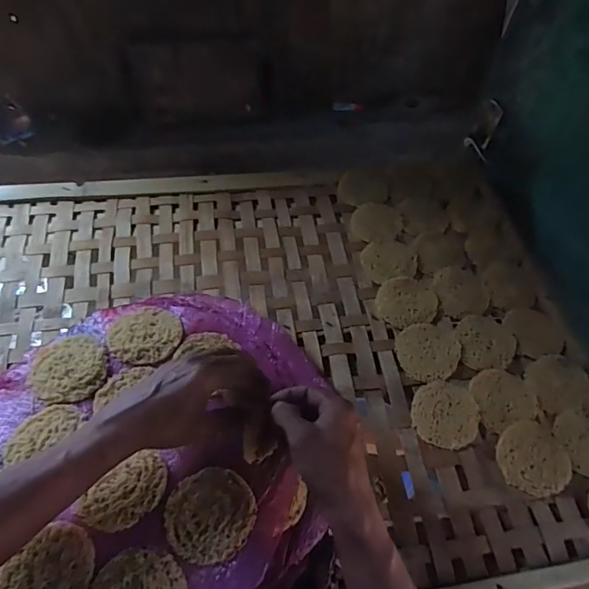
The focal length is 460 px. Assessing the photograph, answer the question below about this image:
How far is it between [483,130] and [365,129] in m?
0.31

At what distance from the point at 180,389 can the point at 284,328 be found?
21.0 centimetres

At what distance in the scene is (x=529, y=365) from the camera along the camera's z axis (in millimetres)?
562

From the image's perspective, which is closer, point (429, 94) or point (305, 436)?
point (305, 436)

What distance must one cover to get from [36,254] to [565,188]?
73.7 centimetres

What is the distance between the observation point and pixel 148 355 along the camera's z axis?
502 mm

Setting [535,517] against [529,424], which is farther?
[529,424]

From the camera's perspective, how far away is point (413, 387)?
1.798 feet

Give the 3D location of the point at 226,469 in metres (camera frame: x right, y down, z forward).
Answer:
(-0.063, 0.167, 0.436)

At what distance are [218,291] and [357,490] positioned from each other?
0.34m

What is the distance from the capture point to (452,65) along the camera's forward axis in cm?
95.6

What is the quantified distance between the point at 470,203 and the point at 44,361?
61.4 cm

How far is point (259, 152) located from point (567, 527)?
841 millimetres

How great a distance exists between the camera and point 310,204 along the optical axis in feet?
2.35

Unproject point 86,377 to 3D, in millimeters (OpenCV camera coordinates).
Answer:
(-216, 89, 492)

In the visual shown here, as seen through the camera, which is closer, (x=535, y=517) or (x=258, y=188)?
(x=535, y=517)

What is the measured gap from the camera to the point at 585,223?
624 mm

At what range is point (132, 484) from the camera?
1.404 ft

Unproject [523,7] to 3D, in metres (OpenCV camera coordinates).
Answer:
(0.305, -0.379, 0.612)

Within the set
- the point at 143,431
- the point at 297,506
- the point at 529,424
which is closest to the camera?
the point at 143,431

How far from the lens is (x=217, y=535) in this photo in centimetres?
40.3

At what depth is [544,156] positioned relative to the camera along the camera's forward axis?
2.137 ft

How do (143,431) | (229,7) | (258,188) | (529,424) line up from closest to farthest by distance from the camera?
(143,431)
(529,424)
(258,188)
(229,7)
